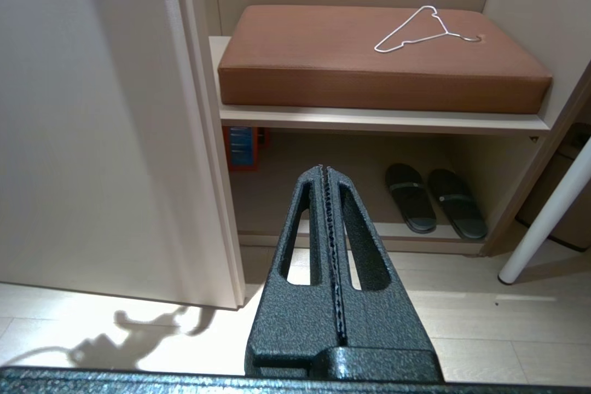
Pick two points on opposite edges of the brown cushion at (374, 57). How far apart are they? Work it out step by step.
Physical size ≈ 67.6 cm
Edges: (224, 53), (539, 63)
Apparent size = √((539 - 224)² + (63 - 53)²) = 315 px
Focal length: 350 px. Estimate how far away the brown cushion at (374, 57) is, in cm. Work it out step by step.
Depth = focal length · physical size / apparent size = 350 · 67.6 / 315 = 75.1 cm
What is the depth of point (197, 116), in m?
0.526
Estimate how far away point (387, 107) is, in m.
0.773
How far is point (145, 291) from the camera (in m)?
0.890
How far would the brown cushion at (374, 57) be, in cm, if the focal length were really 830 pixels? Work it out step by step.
Depth = focal length · physical size / apparent size = 830 · 67.6 / 315 = 178.1 cm
